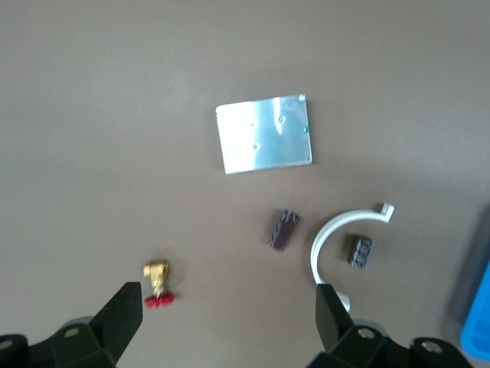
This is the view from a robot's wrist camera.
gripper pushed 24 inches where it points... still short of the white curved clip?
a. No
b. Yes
a
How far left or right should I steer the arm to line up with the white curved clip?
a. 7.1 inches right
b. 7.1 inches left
a
